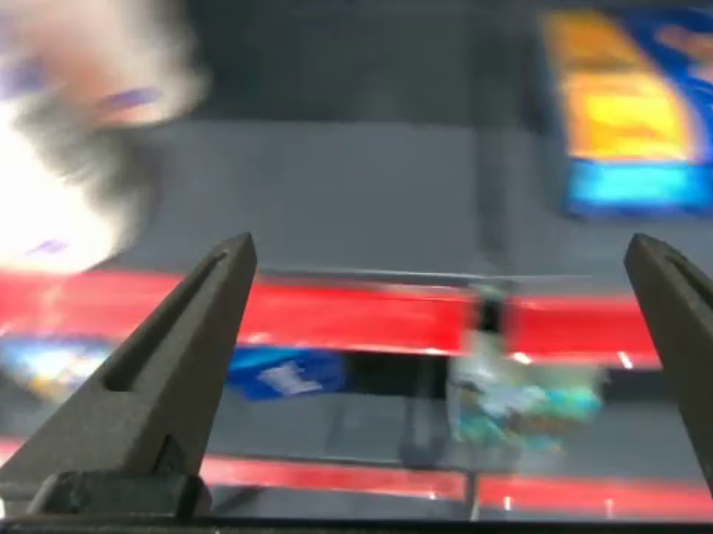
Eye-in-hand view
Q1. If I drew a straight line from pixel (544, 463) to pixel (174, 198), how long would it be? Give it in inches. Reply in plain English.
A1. approx 20.7 inches

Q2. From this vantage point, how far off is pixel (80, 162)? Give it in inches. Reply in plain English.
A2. Approximately 10.6 inches.

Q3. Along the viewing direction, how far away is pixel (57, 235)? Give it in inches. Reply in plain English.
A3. Depth: 11.0 inches.

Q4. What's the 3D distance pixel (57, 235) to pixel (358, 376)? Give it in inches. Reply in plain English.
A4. It's about 19.0 inches.

